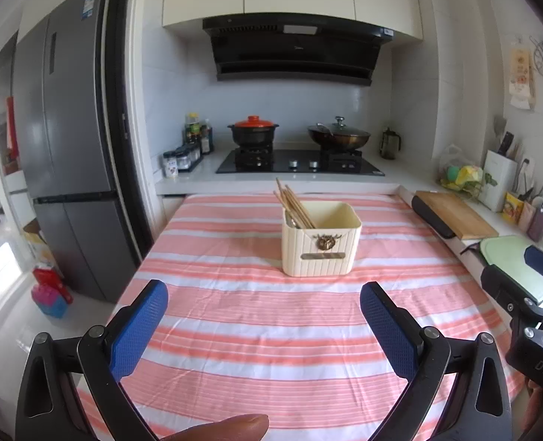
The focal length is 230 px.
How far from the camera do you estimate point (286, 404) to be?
251 mm

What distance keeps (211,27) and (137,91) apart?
0.448m

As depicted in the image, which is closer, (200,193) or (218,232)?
(218,232)

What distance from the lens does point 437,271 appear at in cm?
47.5

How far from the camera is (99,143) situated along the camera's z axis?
69.7cm

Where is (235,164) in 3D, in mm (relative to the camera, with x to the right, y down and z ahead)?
(-169, -262, 1040)

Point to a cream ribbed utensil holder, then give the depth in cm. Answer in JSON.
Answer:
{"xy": [321, 244], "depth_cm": 44.9}

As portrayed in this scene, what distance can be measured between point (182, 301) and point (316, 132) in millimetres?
895

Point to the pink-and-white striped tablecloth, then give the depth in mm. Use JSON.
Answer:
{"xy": [265, 324], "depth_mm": 384}

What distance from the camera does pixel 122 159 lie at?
72.6 centimetres

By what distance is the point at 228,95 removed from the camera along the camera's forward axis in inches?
46.91

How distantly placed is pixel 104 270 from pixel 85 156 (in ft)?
2.149

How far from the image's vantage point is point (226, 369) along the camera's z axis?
30.1 cm

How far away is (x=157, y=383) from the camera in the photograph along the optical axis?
0.851ft

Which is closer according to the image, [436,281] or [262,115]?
[436,281]

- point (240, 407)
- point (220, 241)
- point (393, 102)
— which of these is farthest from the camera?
point (393, 102)

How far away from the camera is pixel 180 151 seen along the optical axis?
36.40 inches

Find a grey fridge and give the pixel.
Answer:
(64, 157)

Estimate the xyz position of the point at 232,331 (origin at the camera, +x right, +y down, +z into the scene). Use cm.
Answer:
(-6.8, 19.6, 36.8)

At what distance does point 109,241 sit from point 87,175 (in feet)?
1.143
